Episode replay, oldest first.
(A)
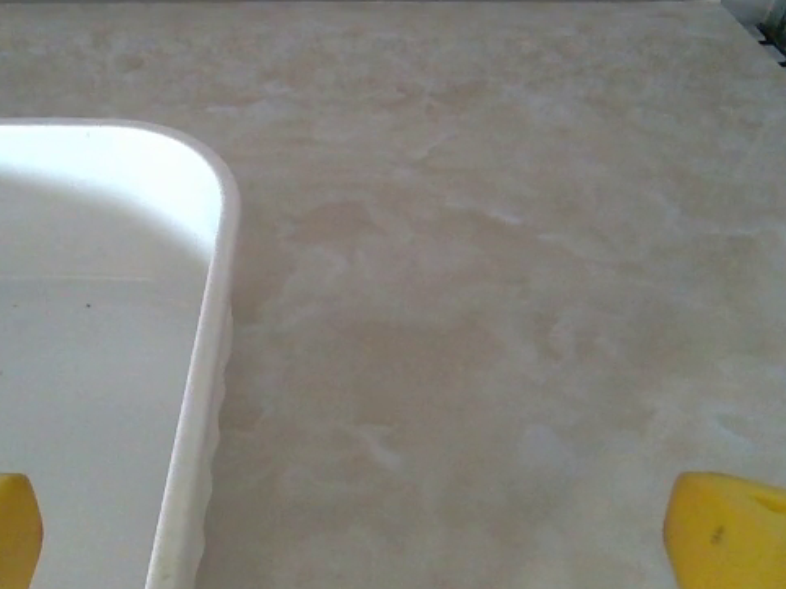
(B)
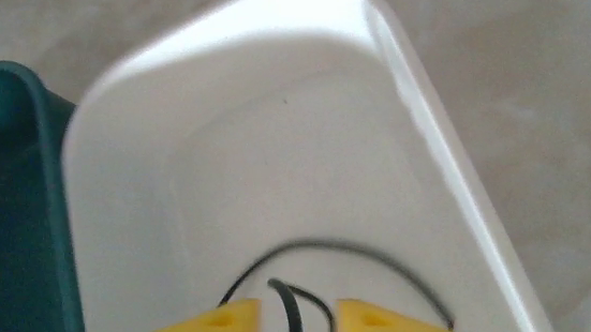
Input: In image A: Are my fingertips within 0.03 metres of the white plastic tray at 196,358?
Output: no
